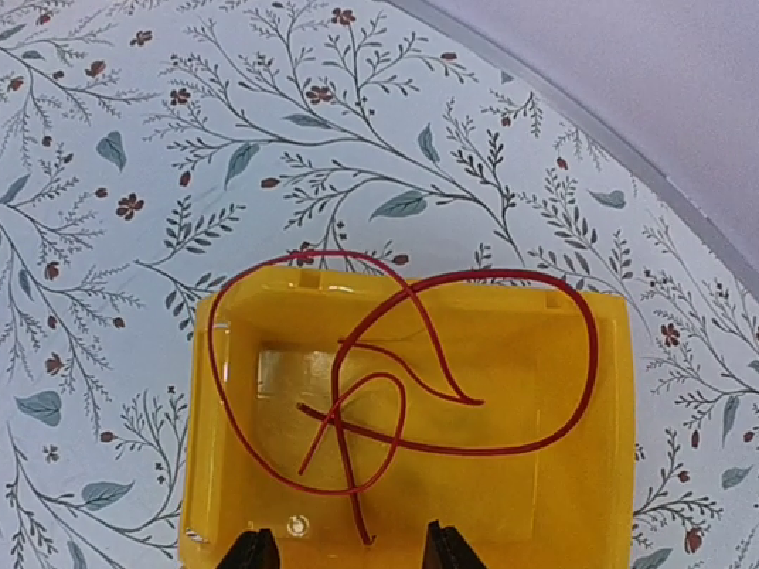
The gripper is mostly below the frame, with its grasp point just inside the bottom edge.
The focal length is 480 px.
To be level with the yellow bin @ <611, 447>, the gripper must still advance 53mm.
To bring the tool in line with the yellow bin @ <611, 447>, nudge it right.
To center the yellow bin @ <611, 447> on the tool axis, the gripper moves 99mm to the right and 26mm down.
